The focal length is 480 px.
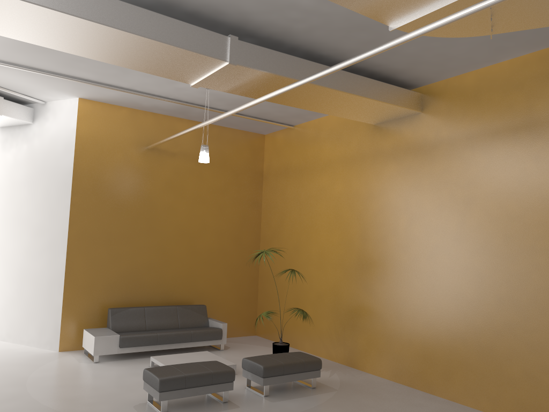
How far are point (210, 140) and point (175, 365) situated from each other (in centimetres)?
527

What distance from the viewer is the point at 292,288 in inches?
375

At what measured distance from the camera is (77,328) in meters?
8.41

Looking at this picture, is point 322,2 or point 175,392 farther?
point 175,392

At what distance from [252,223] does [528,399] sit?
6.35m

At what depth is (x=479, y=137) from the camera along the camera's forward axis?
21.0ft

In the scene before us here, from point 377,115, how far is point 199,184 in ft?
13.5

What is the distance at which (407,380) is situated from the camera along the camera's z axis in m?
7.04

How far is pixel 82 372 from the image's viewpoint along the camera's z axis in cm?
706

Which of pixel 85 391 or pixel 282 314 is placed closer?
pixel 85 391

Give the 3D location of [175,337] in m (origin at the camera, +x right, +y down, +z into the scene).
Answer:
(-1.72, 2.28, 8.29)

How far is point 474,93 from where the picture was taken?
6512mm

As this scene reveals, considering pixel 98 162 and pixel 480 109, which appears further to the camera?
pixel 98 162

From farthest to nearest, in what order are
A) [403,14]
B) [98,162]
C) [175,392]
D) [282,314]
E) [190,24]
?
[282,314]
[98,162]
[175,392]
[190,24]
[403,14]

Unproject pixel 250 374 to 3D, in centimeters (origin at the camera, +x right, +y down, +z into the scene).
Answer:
(-33, 230, 649)

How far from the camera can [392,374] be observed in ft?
23.9

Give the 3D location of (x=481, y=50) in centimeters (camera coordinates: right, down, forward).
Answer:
(257, -193, 590)

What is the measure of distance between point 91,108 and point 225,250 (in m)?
3.87

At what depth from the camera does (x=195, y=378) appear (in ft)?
18.7

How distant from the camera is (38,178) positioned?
8.85 meters

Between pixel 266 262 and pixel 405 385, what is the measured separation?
419 cm

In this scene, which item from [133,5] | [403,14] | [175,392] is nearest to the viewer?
[403,14]

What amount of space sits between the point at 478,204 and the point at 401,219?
1.32 m
